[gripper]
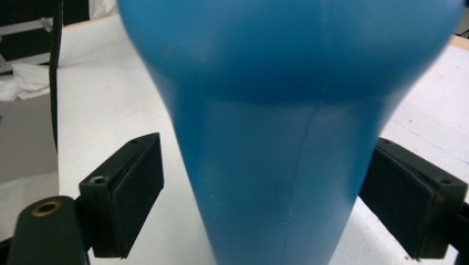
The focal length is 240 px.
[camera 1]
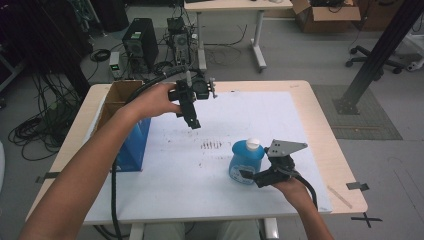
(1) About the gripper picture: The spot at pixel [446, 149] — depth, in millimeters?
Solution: 207
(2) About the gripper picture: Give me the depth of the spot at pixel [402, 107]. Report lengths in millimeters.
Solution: 249
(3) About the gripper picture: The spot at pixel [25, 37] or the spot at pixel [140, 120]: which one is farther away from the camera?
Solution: spot at pixel [25, 37]
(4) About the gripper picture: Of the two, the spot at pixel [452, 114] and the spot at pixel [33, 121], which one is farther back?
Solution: spot at pixel [33, 121]
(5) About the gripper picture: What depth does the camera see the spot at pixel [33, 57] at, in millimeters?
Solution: 1511
